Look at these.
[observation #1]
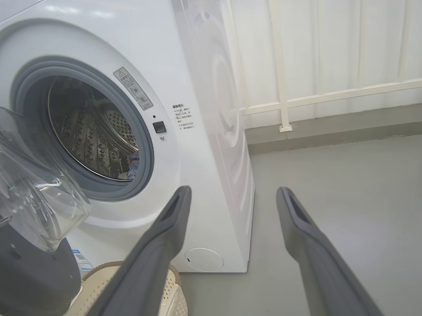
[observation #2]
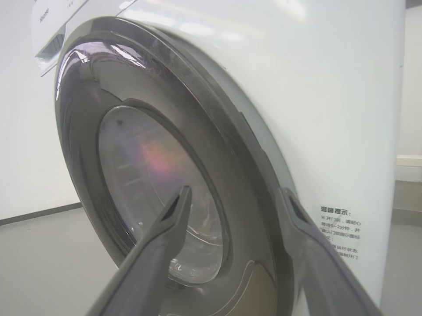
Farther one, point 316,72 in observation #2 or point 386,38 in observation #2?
I think point 316,72 in observation #2.

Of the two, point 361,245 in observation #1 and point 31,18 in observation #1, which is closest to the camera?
It's point 31,18 in observation #1.

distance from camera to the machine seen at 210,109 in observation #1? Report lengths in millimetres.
Maybe 444 mm.

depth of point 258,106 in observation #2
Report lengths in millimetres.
Roughly 178 mm from the viewpoint.

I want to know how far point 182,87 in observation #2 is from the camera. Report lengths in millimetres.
Approximately 165 mm.

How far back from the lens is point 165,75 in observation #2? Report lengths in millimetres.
That's 173 mm.

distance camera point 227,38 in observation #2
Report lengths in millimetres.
Its depth is about 176 mm.

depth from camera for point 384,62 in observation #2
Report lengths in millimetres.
I'd say 119 mm.

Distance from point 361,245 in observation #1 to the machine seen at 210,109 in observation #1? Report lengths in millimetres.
That's roughly 572 mm.

